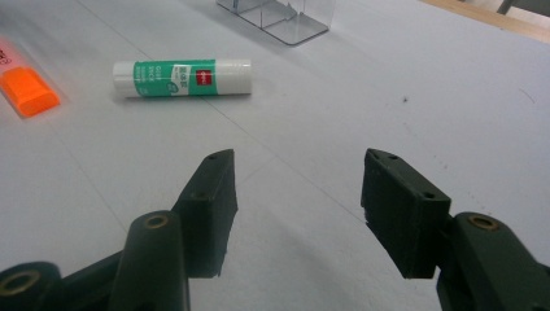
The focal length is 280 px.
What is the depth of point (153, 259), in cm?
5.5
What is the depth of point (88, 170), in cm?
17.0
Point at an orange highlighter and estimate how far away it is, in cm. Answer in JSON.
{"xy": [31, 96], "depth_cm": 19.1}
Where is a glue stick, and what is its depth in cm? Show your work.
Location: (206, 77)
Endpoints: (114, 80), (249, 76)
Size in pixels = sqrt((249 - 114)**2 + (80 - 76)**2) = 135 px
True size ~ 9.4 cm
Depth = focal length * true size / size in pixels = 280 * 9.4 / 135 = 19.5 cm
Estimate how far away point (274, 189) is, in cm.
16.6
